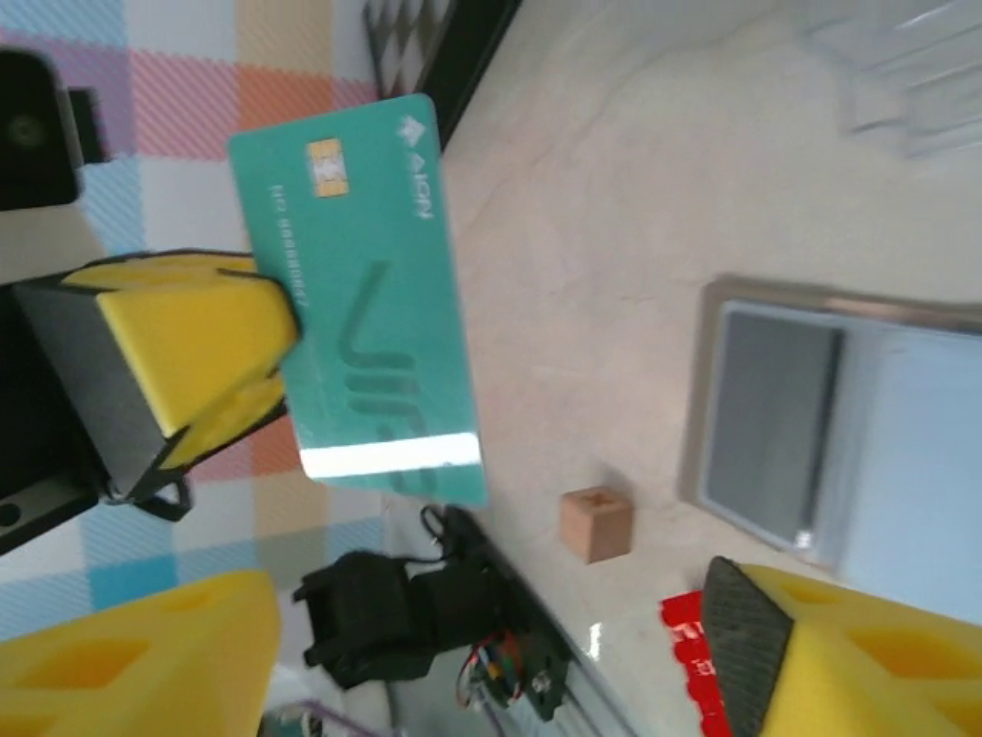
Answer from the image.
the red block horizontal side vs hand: right
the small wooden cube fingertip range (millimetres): 244
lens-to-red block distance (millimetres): 272
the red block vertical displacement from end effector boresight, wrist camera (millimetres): 163 down
